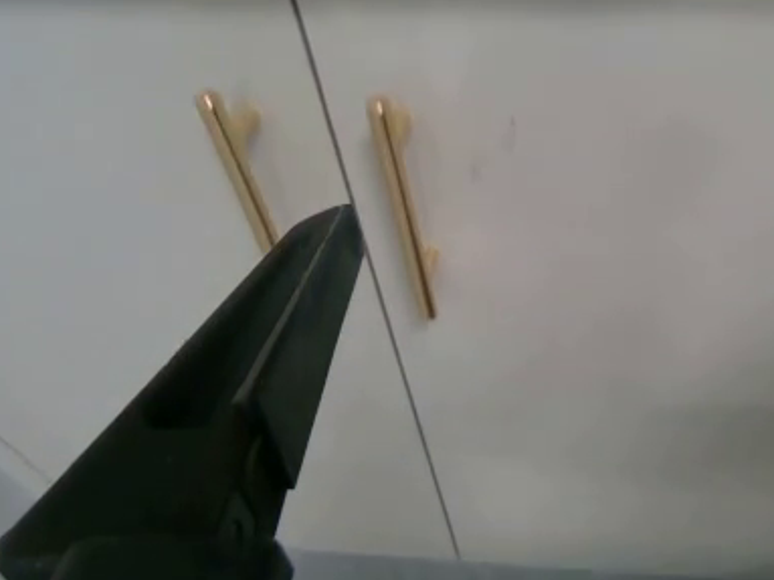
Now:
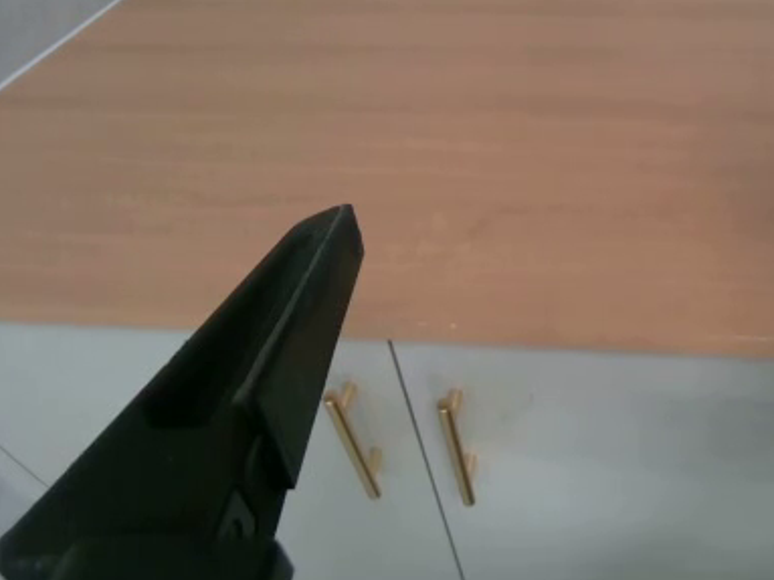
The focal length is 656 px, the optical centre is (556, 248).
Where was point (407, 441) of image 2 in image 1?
[327, 175]
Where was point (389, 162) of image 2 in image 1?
out of view
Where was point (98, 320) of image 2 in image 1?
out of view
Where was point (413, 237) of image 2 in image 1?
out of view
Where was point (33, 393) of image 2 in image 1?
out of view
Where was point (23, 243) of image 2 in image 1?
out of view
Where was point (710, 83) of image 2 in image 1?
out of view
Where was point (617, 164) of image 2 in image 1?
out of view
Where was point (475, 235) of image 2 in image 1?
out of view
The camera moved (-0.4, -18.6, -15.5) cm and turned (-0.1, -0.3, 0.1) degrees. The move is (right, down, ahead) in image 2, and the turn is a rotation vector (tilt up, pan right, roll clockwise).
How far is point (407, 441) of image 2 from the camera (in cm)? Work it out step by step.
In image 1: (327, 175)
Lens distortion: small
With the camera's turn undone = (327, 175) rotated by (0.1, 0.3, -0.1) degrees = (331, 174)
Shift in y = 174 - 441 = -267 px
Pixels from centre = 174 - 248 = -74 px
Depth = (focal length · move down - pixels from centre · move ahead) / shift = (656 · (-18.6) - (-74) · (-15.5)) / (-267) = (-12201.6 - 1147) / (-267) = -13348.6 / (-267) = 50.0 cm
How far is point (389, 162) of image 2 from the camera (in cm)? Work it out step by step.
In image 1: out of view, so can't triangulate
Estimated depth ≈ 51.3 cm
